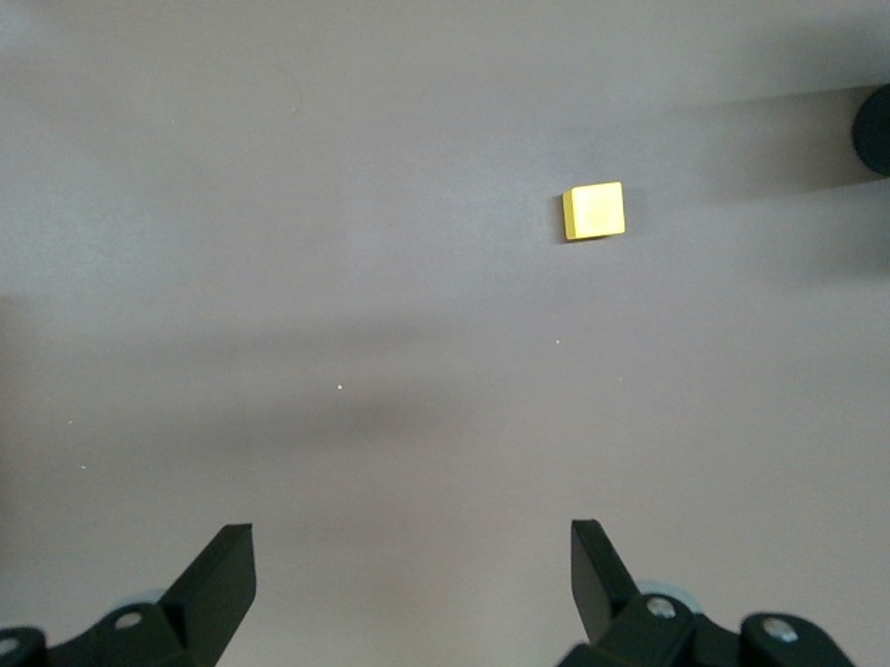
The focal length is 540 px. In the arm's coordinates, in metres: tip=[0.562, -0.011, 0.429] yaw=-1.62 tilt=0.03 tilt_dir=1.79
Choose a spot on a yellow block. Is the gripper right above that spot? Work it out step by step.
Yellow block: pixel (594, 207)
Where the gripper would land: (447, 340)
Error right in the picture: about 0.148 m
Error up in the picture: about 0.136 m
Picture right, in the arm's axes = (cos(yaw), sin(yaw)) = (cos(-1.62), sin(-1.62)) = (-0.049, -0.999)
Picture up, in the arm's axes = (-sin(yaw), cos(yaw)) = (0.999, -0.049)
Move = error right * picture right + error up * picture up = 0.148 * (-0.049, -0.999) + 0.136 * (0.999, -0.049) = (0.129, -0.155) m
New position = tip + move = (0.562, -0.011) + (0.129, -0.155) = (0.691, -0.166) m
Length of the move = sqrt(0.129^2 + (-0.155)^2) = 0.202 m
Lined up (within 0.02 m)? 0.202 >= 0.02, so no
